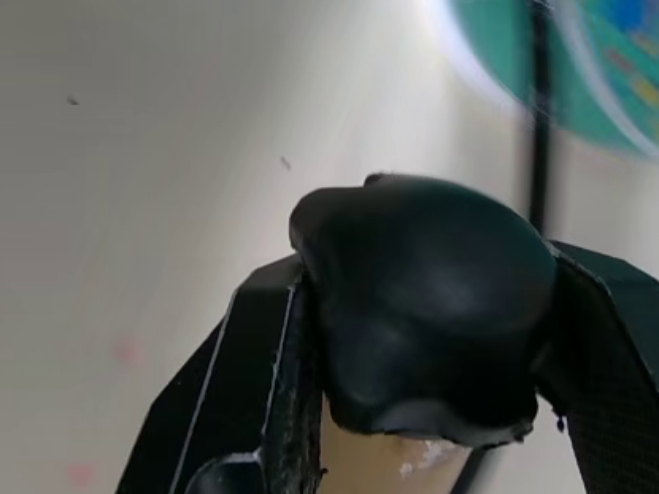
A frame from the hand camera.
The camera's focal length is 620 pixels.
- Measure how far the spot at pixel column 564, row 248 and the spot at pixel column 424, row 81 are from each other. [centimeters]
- 16.8 centimeters
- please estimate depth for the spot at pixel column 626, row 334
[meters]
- 0.066 meters
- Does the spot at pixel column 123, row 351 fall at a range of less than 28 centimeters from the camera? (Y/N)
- Y
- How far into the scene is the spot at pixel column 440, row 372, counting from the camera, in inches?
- 3.0 inches
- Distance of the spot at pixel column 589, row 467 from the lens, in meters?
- 0.076 meters
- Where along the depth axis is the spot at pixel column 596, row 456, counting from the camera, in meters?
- 0.073 meters
